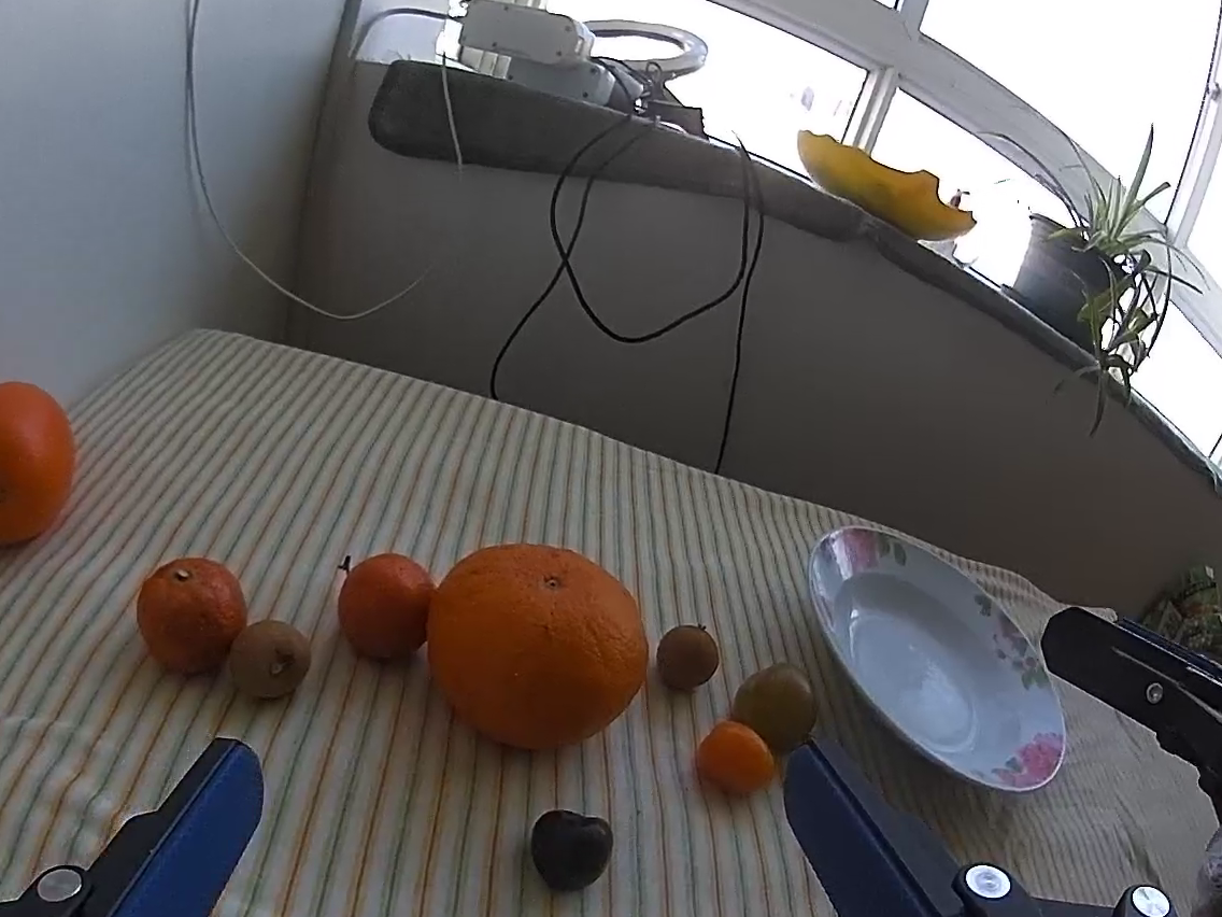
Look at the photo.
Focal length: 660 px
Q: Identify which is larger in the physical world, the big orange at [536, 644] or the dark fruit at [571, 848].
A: The big orange.
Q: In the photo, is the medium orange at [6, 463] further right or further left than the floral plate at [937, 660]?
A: Left.
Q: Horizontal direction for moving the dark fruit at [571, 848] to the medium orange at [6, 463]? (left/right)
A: Left.
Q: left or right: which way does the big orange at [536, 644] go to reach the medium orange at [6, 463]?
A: Left.
